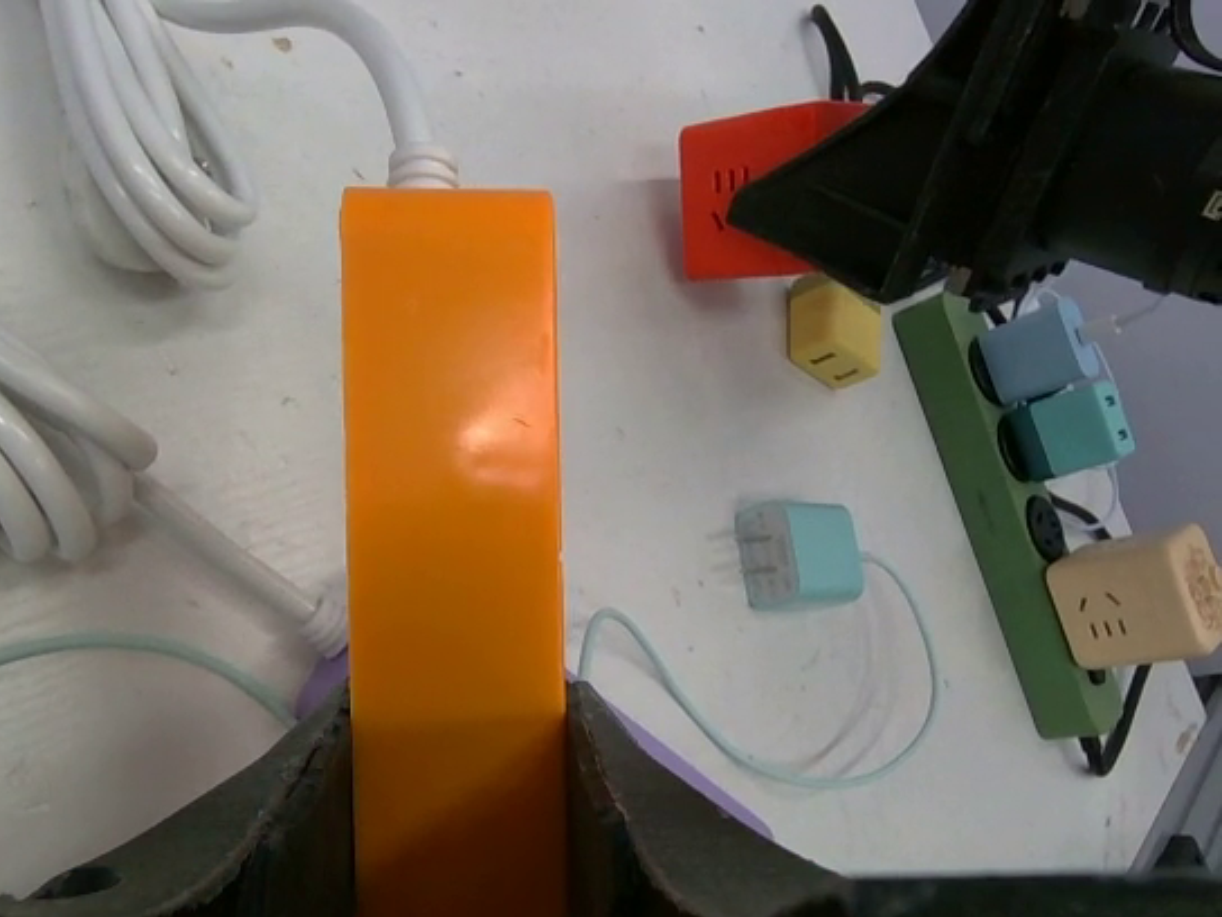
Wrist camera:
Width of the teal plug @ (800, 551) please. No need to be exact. 2 in
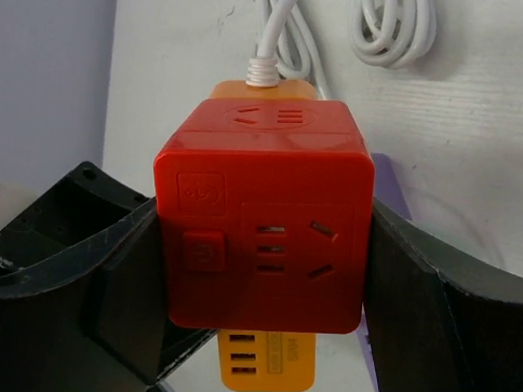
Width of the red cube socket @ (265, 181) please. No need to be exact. 2 in
